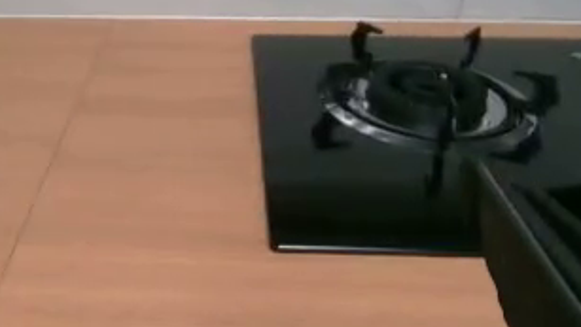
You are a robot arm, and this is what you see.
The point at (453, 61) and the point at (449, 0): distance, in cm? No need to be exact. 24 centimetres
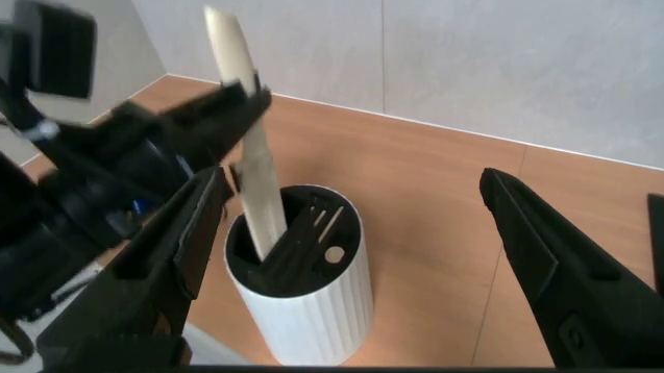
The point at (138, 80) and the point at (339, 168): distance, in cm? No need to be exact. 77 centimetres
